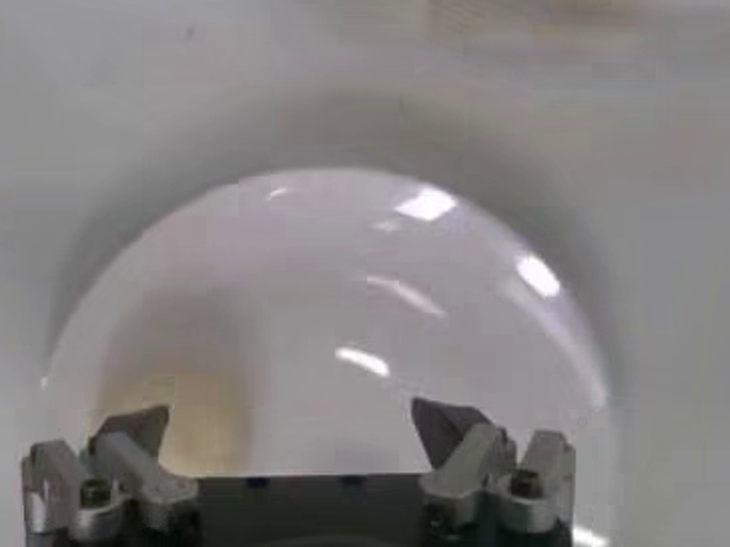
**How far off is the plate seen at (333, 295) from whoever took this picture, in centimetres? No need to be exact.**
About 37cm

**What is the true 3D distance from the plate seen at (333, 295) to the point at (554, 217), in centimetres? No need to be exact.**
About 14cm

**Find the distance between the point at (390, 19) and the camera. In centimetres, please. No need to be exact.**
About 38cm

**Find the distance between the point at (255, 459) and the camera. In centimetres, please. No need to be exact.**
About 36cm

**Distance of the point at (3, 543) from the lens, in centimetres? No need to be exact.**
About 34cm

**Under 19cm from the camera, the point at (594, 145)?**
No

